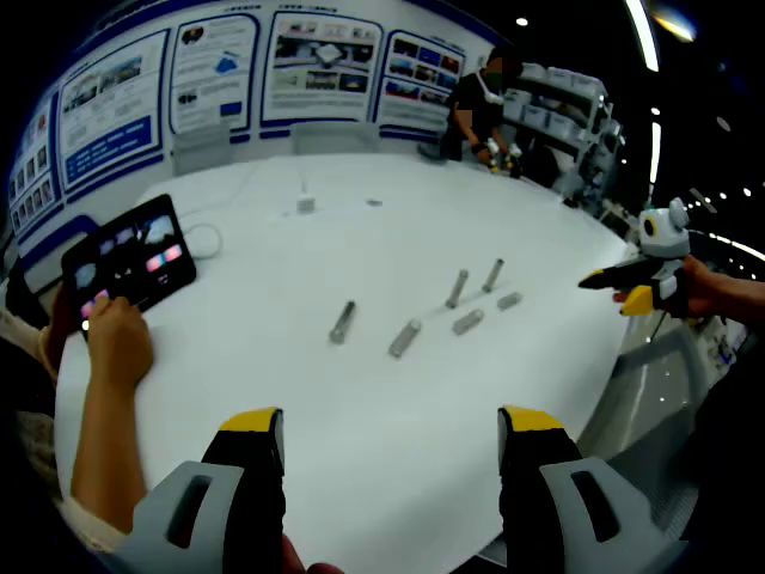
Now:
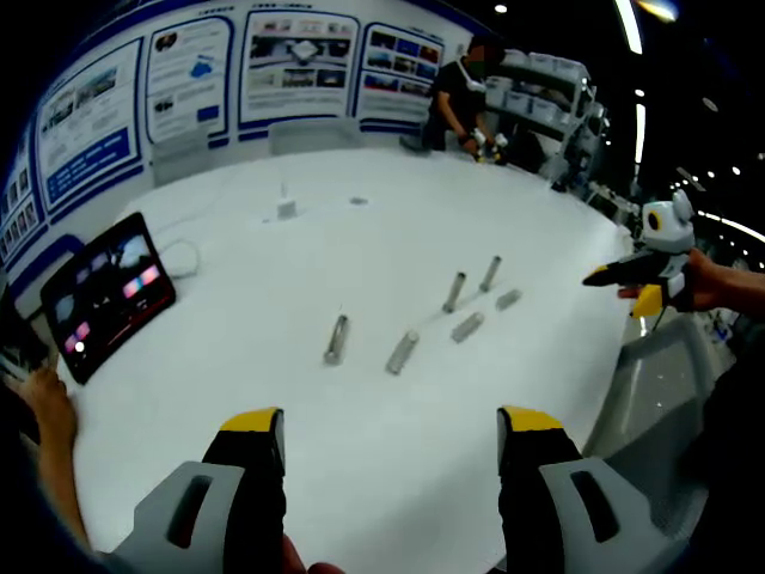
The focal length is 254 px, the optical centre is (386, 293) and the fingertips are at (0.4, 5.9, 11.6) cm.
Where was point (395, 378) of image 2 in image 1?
[396, 362]
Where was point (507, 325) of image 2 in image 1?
[507, 325]
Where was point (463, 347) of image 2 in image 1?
[463, 340]
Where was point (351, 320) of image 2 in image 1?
[358, 306]
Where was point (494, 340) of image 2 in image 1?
[494, 337]
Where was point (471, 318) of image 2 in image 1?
[471, 314]
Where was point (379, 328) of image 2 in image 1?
[384, 315]
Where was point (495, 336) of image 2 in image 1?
[495, 334]
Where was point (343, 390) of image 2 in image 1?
[345, 371]
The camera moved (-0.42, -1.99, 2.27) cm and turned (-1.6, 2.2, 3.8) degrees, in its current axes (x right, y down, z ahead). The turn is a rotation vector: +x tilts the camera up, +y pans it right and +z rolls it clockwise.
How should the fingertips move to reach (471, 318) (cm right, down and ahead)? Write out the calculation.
Same point in image 1: (471, 314)
Lens distortion: small
Without the rotation = (471, 314) rotated by (1.6, -2.2, -3.8) degrees = (461, 301)
Parallax in y = 301 − 318 = -17 px
Pixels from centre = 301 − 293 = 8 px
Depth = (focal length × move down − pixels from centre × move ahead) ÷ parallax = (254 × (-1.99) − 8 × 2.27) ÷ (-17) = (-505.46 − 18.16) ÷ (-17) = -523.62 ÷ (-17) = 30.8 cm
Right of the camera ≈ 10.7 cm
Down from the camera ≈ 3.2 cm
Offset = (right, down, depth) − fingertips = (10.7, 3.2, 30.8) − (0.4, 5.9, 11.6) = (10.3, -2.7, 19.2) cm
Would closing now pinch that exact spot? no
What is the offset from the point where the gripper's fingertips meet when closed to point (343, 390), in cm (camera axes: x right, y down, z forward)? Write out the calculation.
Same point in image 1: (345, 371)
Lens distortion: too large to triangulate
Depth ≈ 22.5 cm
Right of the camera ≈ -4.1 cm
Down from the camera ≈ 9.2 cm
Offset = (right, down, depth) − fingertips = (-4.1, 9.2, 22.5) − (0.4, 5.9, 11.6) = (-4.5, 3.3, 10.9) cm
Would closing now pinch that exact spot? no
